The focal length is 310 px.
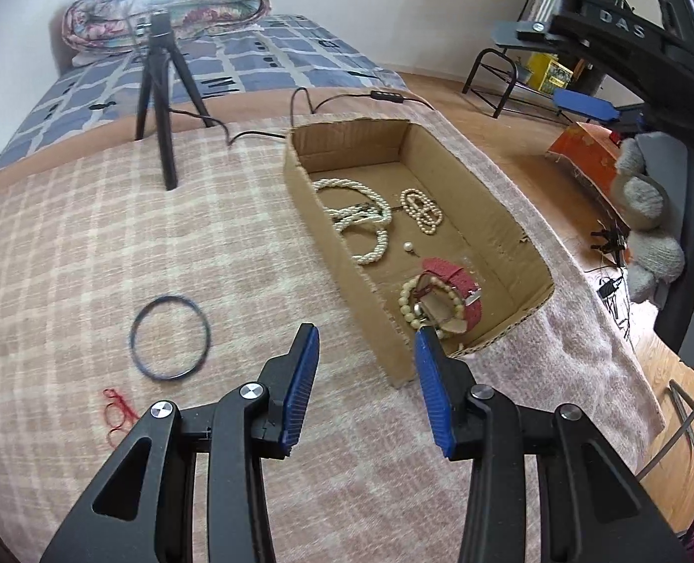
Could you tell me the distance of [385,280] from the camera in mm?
270

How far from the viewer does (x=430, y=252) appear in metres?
0.300

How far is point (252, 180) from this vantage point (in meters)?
0.315

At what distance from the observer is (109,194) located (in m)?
0.264

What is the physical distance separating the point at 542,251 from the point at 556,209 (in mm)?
985

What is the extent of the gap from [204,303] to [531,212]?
16.57 inches

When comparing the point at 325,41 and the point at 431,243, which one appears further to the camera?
the point at 325,41

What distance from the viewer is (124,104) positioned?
1.259 feet

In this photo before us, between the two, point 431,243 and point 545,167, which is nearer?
point 431,243

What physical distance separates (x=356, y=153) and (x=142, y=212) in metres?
0.251

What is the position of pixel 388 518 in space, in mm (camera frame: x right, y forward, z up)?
(25, 167, -168)

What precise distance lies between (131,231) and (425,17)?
191.7 centimetres

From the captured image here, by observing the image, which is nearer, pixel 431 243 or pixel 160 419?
pixel 160 419

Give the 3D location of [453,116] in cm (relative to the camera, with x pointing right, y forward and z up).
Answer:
(52.9, 131.5, 82.3)

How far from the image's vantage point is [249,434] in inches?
2.53

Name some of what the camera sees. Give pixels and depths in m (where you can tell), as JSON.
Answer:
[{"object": "loose pearl stud", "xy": [407, 246], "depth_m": 0.291}, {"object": "black ring", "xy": [170, 330]}, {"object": "cream bead bracelet", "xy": [407, 300]}, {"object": "black tripod", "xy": [157, 91], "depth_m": 0.231}, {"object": "smaller pearl strand", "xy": [421, 207]}, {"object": "open cardboard box", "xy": [507, 245], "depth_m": 0.277}]

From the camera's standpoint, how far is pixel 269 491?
6.52 inches

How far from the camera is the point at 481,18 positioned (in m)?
1.293
